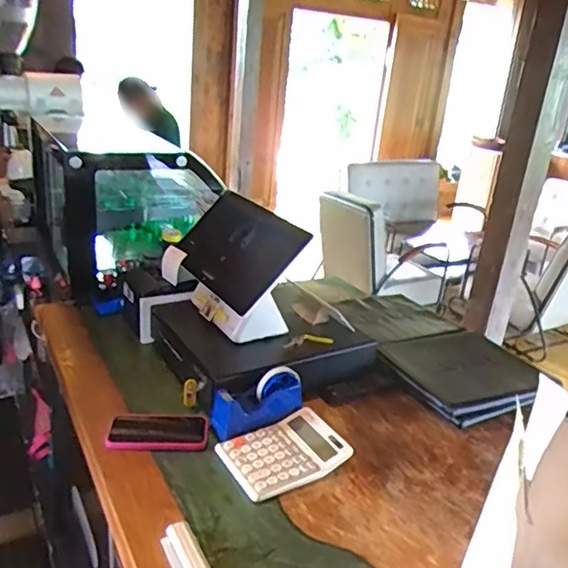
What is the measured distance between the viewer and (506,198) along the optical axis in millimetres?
2160

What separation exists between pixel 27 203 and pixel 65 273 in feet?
2.377

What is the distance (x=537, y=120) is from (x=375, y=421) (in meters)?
1.500

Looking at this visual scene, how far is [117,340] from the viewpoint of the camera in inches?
50.54

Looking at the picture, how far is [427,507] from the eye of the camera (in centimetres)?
85.0

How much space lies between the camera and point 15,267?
8.616 ft

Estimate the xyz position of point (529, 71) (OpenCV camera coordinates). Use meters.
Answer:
(0.922, -0.799, 2.093)

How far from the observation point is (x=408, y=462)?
941 millimetres

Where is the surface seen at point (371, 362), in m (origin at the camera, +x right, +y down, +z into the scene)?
(0.176, 0.159, 1.119)

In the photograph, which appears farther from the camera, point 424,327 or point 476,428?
point 424,327

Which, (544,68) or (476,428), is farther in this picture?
(544,68)

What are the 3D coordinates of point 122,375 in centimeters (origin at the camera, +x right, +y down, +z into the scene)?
(-35.0, 19.8, 120.9)

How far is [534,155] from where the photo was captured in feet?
6.724

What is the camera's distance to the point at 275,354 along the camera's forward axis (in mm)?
1116

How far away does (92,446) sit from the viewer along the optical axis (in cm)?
94.1

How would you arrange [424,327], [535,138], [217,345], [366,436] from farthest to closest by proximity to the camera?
[535,138] > [424,327] > [217,345] > [366,436]

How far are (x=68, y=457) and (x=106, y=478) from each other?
1.207 meters

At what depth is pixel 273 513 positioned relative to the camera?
80.8 cm

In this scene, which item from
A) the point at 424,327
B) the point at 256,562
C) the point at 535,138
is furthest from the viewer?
the point at 535,138

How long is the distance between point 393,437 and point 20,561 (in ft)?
4.484

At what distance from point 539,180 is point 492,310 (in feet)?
1.733

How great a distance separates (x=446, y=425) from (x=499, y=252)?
131.5 cm

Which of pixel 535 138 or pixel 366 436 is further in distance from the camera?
pixel 535 138
